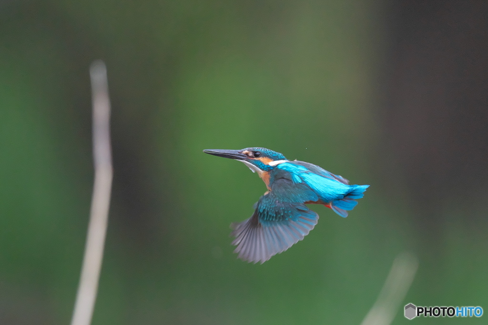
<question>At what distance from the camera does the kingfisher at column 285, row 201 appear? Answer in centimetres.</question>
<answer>59.6</answer>
